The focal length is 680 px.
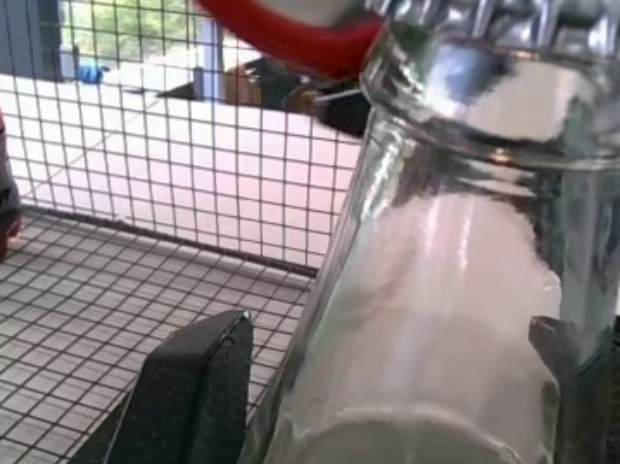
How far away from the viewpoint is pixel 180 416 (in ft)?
0.238

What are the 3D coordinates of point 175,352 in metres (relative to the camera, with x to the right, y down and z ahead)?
(-0.016, 0.015, 0.083)

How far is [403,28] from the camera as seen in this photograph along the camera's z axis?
70 millimetres

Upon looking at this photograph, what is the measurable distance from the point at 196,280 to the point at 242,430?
0.887 feet

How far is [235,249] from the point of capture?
0.379 metres

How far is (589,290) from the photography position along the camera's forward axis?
0.070 m

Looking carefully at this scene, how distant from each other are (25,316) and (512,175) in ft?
0.951

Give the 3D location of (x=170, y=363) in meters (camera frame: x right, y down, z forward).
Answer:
(-0.016, 0.016, 0.081)

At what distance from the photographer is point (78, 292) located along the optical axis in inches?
13.16

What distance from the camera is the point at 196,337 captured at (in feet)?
0.286

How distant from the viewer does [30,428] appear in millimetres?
246

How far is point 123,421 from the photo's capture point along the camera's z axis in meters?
0.072

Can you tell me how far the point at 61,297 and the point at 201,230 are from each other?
0.304ft

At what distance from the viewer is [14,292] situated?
1.086ft

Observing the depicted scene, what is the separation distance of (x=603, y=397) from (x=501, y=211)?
0.081 ft

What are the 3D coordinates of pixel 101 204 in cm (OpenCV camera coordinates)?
(-12.4, -1.6, 41.6)

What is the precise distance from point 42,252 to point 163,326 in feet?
0.323
